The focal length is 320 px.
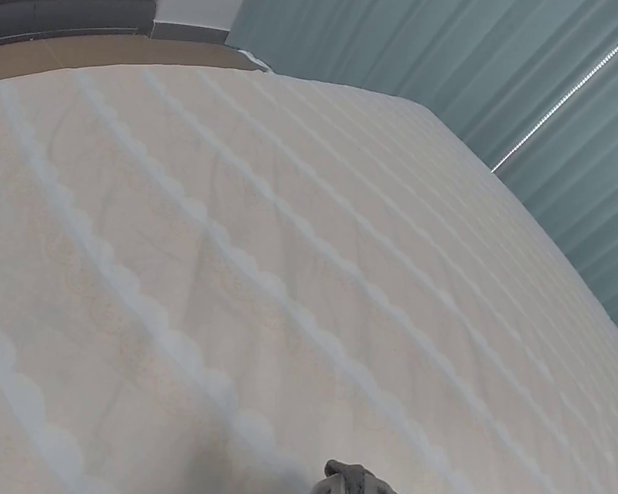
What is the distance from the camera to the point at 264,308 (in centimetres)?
20.7

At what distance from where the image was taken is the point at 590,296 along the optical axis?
0.758 metres

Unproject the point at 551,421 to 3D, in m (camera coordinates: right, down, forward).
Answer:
(0.279, 0.190, 0.269)

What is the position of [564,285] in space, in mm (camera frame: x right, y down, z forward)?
(608, 67, 627)

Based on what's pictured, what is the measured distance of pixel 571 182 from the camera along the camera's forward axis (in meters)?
1.037

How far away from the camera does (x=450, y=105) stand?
1.286 metres

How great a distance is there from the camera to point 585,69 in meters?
0.884

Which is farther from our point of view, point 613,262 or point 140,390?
point 613,262

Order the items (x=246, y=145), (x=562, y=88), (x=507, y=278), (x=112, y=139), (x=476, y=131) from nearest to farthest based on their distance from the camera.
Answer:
(x=112, y=139), (x=246, y=145), (x=507, y=278), (x=562, y=88), (x=476, y=131)

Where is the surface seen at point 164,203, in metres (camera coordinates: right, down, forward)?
(-0.107, -0.035, 0.236)

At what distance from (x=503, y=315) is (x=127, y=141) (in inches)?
17.75

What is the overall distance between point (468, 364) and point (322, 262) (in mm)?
166

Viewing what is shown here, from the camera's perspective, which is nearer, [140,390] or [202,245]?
[140,390]

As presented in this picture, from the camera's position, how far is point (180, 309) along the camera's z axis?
180mm

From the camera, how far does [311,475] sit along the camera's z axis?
144 mm

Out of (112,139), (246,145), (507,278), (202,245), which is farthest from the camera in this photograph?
(507,278)

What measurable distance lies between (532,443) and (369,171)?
0.382m

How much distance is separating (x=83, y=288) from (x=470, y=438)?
0.950ft

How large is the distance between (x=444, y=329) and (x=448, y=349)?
2.2 centimetres

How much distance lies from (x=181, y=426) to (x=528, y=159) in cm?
144.3

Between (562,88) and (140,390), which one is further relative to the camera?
(562,88)

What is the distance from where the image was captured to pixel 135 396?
0.448ft

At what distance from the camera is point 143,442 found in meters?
0.123
